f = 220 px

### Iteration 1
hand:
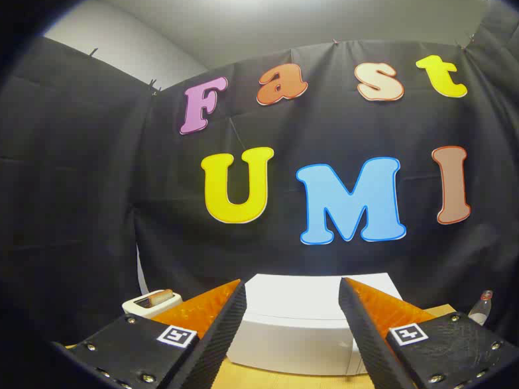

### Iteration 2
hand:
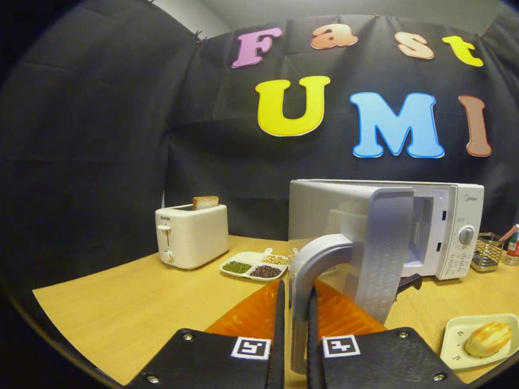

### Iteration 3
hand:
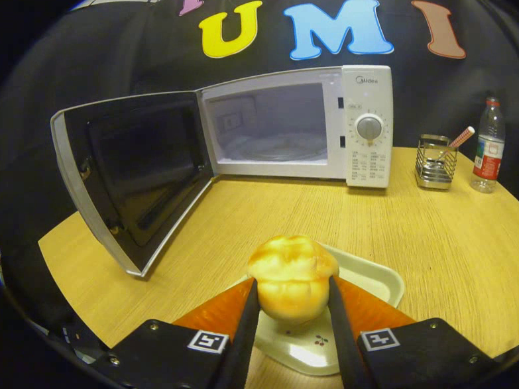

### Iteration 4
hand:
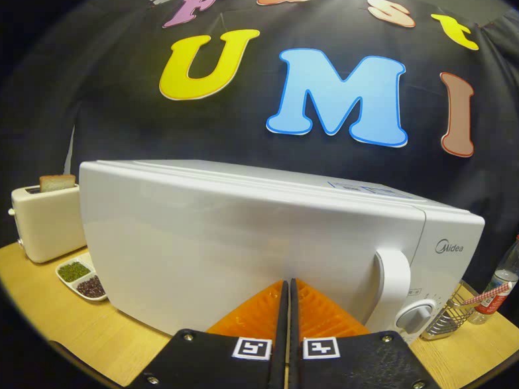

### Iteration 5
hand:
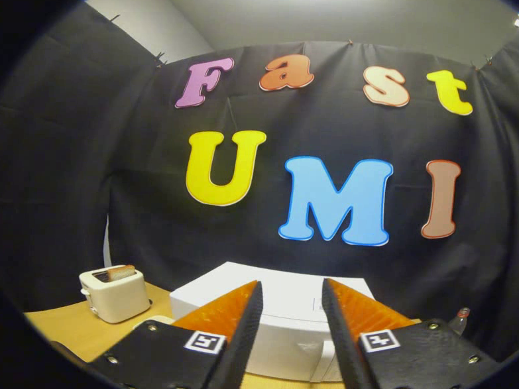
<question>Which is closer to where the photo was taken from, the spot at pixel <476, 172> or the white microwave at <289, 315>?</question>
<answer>the white microwave at <289, 315></answer>
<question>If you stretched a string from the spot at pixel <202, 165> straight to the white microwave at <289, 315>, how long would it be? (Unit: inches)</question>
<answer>Roughly 24.7 inches in a straight line.</answer>
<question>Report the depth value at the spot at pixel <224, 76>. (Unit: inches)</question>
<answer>It's 32.5 inches away.</answer>
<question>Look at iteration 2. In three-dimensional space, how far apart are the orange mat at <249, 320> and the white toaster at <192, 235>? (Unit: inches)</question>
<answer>17.0 inches</answer>
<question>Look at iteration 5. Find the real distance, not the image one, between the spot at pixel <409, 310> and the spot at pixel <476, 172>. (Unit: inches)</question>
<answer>About 24.2 inches apart.</answer>
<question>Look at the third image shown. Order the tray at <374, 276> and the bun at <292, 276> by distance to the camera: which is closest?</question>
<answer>The bun is nearer.</answer>
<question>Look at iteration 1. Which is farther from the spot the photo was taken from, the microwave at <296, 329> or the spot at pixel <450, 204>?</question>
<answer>That would be the spot at pixel <450, 204>.</answer>
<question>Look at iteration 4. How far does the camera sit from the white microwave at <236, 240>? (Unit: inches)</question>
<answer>Roughly 5.5 inches from the viewpoint.</answer>
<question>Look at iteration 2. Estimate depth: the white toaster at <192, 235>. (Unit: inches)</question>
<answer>It's roughly 19.3 inches from the lens.</answer>
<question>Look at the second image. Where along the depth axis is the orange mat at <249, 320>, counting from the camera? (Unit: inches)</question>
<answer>The orange mat at <249, 320> sits about 3.5 inches away.</answer>
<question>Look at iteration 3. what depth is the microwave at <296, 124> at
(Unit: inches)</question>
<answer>That's 16.3 inches.</answer>
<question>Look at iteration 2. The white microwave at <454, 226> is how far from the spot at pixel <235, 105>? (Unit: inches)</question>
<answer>It comes to 36.2 inches.</answer>
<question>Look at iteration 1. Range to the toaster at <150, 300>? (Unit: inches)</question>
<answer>Close to 20.7 inches.</answer>
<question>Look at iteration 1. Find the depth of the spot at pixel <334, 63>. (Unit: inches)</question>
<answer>Somewhere near 27.5 inches.</answer>
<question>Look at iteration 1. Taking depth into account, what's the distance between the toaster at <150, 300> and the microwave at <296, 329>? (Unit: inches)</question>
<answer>Roughly 18.1 inches in a straight line.</answer>
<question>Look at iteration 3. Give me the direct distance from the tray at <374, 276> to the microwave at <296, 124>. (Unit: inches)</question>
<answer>Around 13.7 inches.</answer>
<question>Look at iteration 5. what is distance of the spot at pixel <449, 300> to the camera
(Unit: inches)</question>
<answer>That's 18.2 inches.</answer>
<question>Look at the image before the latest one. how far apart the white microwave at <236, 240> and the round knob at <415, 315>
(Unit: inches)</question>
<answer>Approximately 6.7 inches.</answer>
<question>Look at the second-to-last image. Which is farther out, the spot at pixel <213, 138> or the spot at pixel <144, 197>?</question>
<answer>The spot at pixel <213, 138> lies farther out.</answer>
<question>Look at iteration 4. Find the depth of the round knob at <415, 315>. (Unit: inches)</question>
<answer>4.9 inches or so.</answer>
